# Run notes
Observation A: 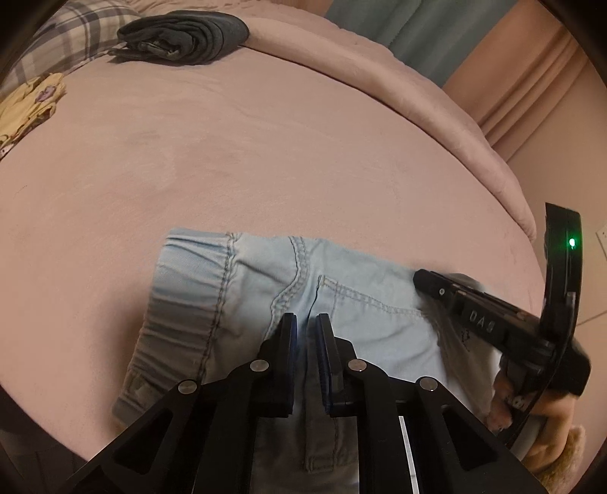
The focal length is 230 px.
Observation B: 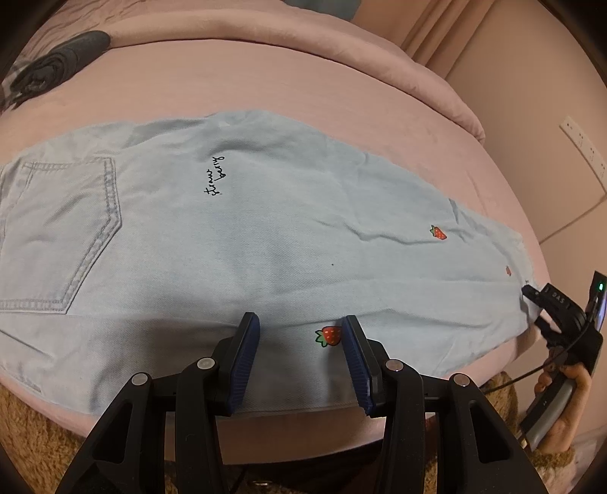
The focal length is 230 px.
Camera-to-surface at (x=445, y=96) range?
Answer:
approx. 46.9 centimetres
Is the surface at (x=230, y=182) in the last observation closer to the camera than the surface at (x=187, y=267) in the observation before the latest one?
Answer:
no
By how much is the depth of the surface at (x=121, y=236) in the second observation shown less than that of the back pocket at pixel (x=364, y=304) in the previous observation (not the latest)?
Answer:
4.7 centimetres
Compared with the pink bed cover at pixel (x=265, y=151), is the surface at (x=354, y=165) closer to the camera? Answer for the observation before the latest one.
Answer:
no
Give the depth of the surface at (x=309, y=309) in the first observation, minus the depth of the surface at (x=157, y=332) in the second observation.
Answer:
4.0 centimetres
